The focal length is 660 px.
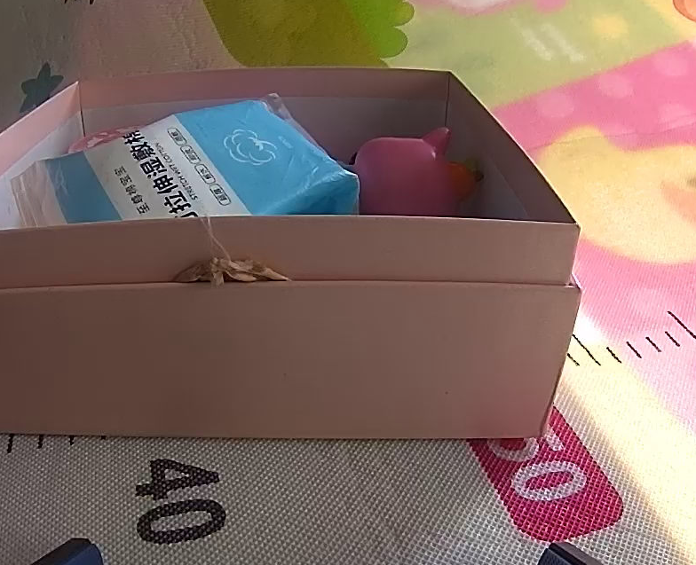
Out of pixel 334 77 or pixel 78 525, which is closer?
pixel 78 525

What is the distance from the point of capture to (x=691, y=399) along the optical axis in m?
0.208

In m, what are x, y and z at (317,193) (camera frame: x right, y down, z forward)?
(-0.011, -0.031, 0.231)

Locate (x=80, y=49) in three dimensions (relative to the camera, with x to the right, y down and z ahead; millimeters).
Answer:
(-211, -196, 484)

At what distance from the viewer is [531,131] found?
1.240 feet

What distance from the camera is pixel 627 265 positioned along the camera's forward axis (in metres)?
0.283

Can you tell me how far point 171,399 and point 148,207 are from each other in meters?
0.063

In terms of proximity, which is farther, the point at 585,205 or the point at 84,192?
the point at 585,205

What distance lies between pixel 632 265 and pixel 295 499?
0.195 m

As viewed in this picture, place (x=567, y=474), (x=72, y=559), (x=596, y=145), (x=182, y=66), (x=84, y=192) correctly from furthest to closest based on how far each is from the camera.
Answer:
(x=182, y=66) > (x=596, y=145) > (x=84, y=192) > (x=567, y=474) > (x=72, y=559)

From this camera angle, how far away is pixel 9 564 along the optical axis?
0.142m

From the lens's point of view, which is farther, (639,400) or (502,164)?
(502,164)

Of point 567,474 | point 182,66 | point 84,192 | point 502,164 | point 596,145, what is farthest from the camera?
point 182,66

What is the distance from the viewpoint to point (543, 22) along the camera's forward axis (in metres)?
0.420

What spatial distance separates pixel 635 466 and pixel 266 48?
37.4cm

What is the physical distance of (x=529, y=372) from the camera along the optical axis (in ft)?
0.576

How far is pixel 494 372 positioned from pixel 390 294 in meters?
0.038

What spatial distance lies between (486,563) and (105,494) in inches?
4.09

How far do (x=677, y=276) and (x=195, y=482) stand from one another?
8.80 inches

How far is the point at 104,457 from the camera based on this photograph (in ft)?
0.583

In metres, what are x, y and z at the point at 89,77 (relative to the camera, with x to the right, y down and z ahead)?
(-0.199, -0.168, 0.479)

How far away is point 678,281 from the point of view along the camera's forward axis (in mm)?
270

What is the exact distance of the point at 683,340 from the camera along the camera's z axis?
23.7 centimetres
